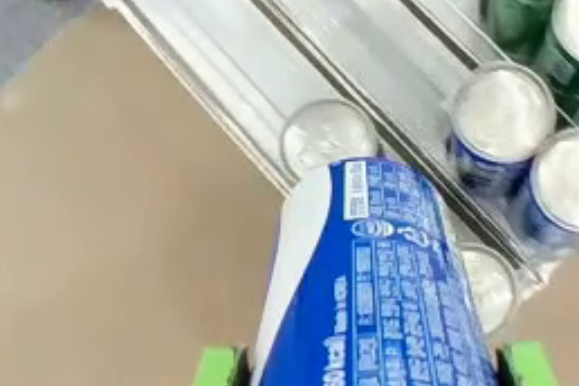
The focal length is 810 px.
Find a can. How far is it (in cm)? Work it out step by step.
Position in the image: (501, 113)
Edges: (453, 102), (533, 152)
Size in pixels = √((533 - 453)² + (152 - 102)²) = 94 px
Real size ≈ 4.7 cm
Distance = focal length · real size / size in pixels = 810 · 4.7 / 94 = 40.5 cm
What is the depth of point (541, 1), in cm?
42.2
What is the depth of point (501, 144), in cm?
39.5
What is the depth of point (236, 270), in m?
0.535
